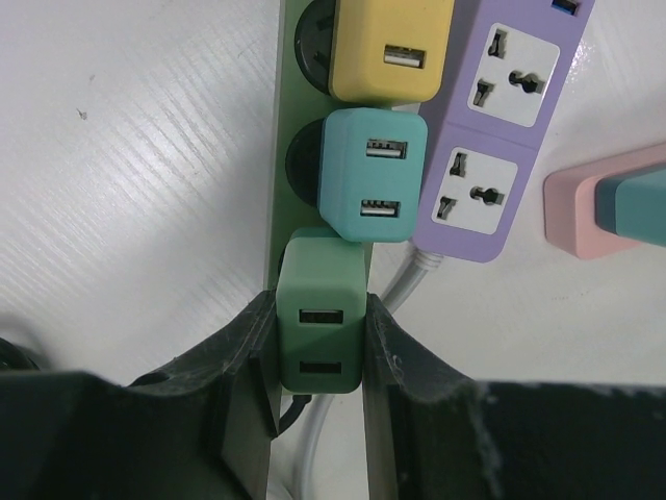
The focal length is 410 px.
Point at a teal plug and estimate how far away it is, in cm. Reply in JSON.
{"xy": [373, 148], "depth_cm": 12.1}
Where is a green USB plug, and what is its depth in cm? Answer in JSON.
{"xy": [319, 296], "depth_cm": 11.5}
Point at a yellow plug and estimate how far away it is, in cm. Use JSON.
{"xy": [389, 42], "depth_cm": 11.1}
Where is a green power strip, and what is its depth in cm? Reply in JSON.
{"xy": [302, 104], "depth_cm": 15.8}
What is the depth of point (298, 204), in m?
0.169
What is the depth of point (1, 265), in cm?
18.2
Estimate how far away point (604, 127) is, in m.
0.215
